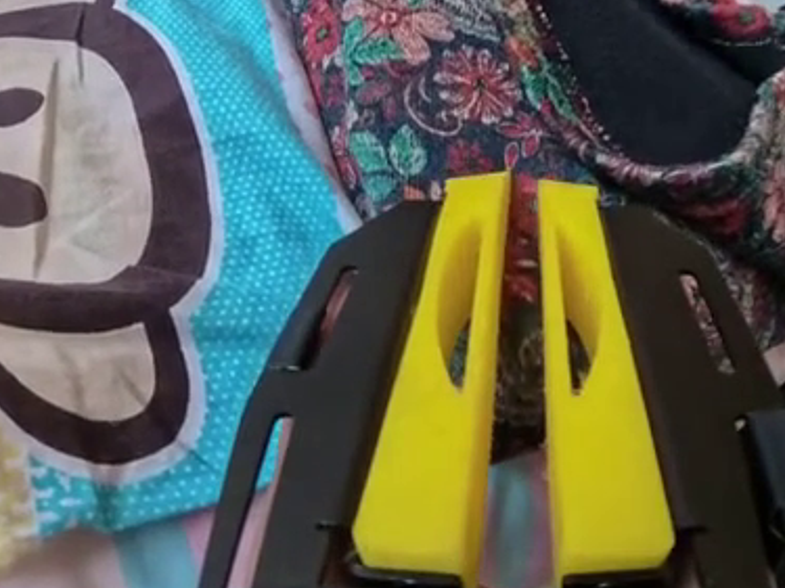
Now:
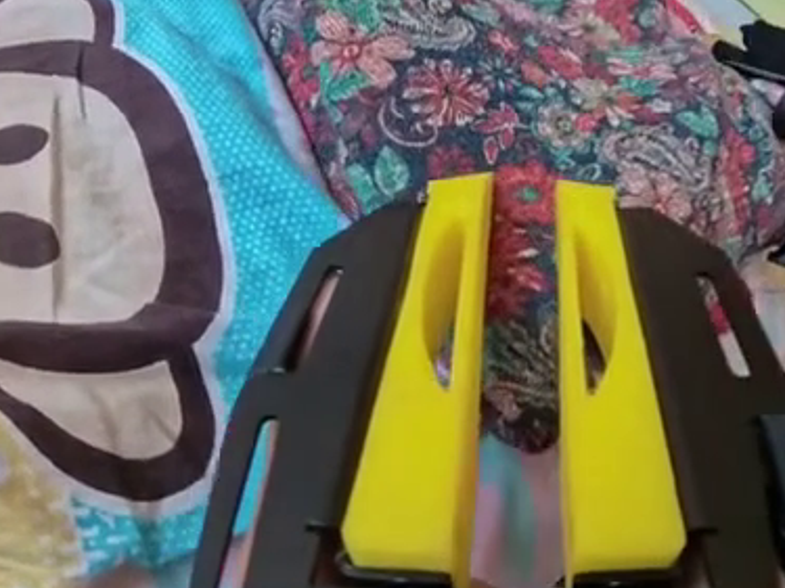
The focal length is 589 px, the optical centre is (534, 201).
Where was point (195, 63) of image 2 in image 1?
[196, 29]
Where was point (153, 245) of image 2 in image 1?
[141, 208]
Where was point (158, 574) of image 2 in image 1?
[118, 541]
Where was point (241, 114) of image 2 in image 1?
[239, 79]
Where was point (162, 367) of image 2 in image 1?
[138, 329]
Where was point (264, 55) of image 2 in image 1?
[276, 17]
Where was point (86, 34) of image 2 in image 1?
out of view
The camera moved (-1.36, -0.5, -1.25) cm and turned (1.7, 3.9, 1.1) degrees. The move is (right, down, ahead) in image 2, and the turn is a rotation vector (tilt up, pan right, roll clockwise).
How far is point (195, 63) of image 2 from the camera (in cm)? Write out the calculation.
Match in image 1: (196, 29)
Lens distortion: too large to triangulate
Depth by eye ≈ 21.4 cm
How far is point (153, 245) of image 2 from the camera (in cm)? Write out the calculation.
Match in image 1: (141, 208)
Lens distortion: too large to triangulate
Depth by eye ≈ 17.2 cm
